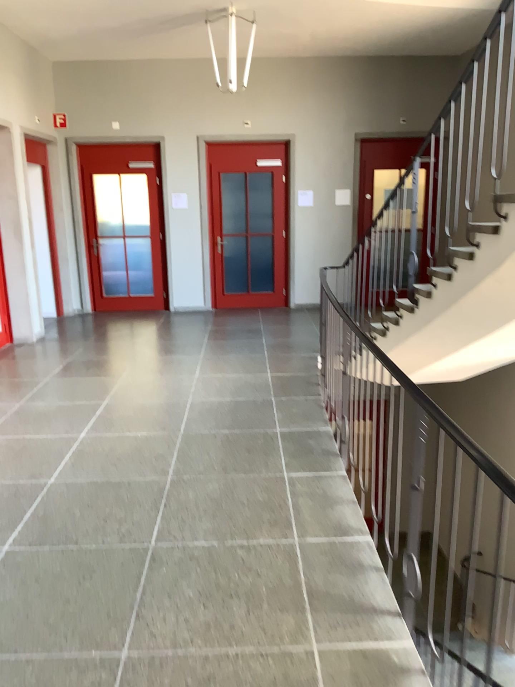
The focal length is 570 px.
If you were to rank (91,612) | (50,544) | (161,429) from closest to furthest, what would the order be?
(91,612)
(50,544)
(161,429)

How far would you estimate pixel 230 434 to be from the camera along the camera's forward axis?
3992 millimetres

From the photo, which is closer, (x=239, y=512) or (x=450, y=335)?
(x=239, y=512)

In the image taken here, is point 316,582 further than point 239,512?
No

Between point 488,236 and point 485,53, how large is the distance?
0.95 meters

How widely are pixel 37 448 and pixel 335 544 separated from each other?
7.01 ft

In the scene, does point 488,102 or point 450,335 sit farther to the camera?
point 450,335

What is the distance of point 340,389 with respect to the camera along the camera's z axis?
3.50m

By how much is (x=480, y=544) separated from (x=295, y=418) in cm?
277

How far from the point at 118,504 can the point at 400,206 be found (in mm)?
3012

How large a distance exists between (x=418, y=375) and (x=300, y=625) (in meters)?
3.06

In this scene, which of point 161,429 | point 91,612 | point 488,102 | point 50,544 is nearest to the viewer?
point 91,612

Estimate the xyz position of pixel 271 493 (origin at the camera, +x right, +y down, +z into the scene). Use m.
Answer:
(0.08, 0.88, 3.19)

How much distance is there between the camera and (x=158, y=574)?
250cm

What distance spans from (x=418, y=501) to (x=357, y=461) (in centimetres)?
124

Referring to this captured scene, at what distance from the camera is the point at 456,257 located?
139 inches

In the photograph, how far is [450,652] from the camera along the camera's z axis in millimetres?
1757

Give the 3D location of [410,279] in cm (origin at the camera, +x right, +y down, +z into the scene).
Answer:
(119, -44, 442)

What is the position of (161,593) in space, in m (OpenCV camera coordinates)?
(-0.40, 1.07, 2.38)

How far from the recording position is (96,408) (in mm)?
4504

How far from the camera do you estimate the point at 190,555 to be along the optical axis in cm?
263

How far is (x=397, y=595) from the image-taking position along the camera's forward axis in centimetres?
233

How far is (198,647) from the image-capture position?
2088 millimetres
